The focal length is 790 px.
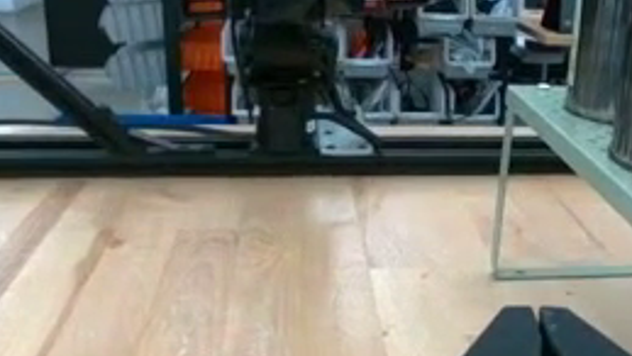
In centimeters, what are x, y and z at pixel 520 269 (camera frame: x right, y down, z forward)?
(14.9, 6.6, 55.6)

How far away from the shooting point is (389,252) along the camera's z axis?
1.947 feet

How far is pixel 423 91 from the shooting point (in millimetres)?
2461

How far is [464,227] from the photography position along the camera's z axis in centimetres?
63.9

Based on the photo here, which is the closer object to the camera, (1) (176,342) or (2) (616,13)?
(2) (616,13)

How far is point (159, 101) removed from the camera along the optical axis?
9.626 ft

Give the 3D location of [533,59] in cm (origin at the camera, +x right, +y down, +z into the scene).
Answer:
(69.2, -37.7, 245.2)

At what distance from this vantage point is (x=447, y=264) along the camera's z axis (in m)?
0.572

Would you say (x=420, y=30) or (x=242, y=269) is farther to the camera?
(x=420, y=30)

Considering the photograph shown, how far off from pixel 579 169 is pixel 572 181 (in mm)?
396

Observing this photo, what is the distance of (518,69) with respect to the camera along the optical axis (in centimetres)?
246.7

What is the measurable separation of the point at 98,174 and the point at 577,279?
17.44 inches

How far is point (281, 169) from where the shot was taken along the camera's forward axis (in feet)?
2.504

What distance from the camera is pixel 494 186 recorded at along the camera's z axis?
73.9 centimetres

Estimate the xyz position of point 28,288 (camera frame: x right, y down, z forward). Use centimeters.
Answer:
(-18.2, 7.3, 54.8)

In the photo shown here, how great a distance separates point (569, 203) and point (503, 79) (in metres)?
1.807

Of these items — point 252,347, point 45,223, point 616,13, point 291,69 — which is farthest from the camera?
point 291,69

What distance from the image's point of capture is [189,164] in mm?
762

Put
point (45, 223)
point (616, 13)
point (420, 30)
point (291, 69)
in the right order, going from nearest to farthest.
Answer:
point (616, 13) → point (45, 223) → point (291, 69) → point (420, 30)

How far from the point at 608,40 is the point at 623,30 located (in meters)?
0.010

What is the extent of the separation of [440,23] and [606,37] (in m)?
1.958

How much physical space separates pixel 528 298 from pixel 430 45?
1.951 meters

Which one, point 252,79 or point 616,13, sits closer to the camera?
point 616,13
